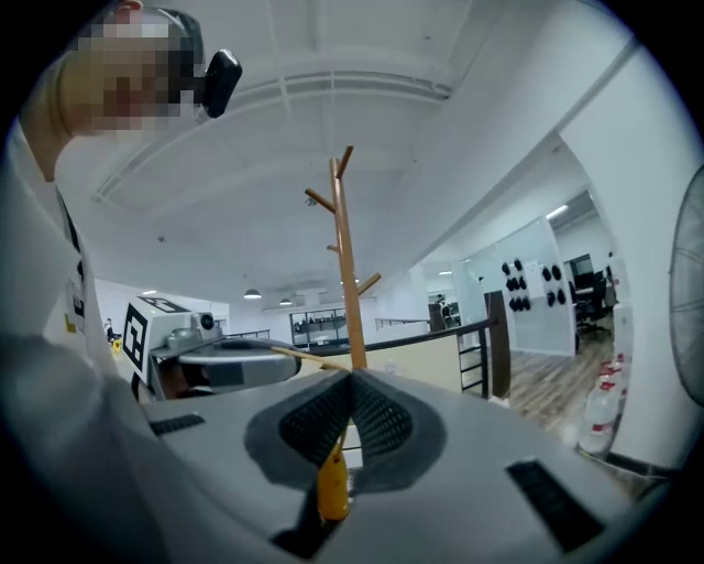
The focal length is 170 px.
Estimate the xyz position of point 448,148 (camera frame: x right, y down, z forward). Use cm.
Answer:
(112.3, -162.6, 148.7)

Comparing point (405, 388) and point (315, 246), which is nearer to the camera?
point (405, 388)

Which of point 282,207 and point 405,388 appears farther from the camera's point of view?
point 282,207

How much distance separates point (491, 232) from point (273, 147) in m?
4.43

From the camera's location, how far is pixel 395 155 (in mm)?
2243

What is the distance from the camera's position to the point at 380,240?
15.890 feet

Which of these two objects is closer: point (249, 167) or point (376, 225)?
point (249, 167)

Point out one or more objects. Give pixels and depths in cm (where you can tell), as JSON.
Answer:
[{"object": "rack", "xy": [347, 277], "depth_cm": 36.7}, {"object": "handle", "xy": [332, 486]}]

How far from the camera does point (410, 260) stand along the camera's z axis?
3.20m

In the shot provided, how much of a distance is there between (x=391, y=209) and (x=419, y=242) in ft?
4.48

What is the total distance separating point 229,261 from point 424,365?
5.47m

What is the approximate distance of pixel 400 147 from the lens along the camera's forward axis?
209.1 cm

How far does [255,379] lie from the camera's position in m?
0.11

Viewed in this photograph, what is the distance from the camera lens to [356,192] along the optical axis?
2969mm

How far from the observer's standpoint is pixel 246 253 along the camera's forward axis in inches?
163.21

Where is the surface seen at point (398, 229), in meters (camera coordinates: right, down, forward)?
(0.989, -1.212, 3.503)

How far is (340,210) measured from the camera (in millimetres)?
397

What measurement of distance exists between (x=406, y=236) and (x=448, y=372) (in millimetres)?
2675
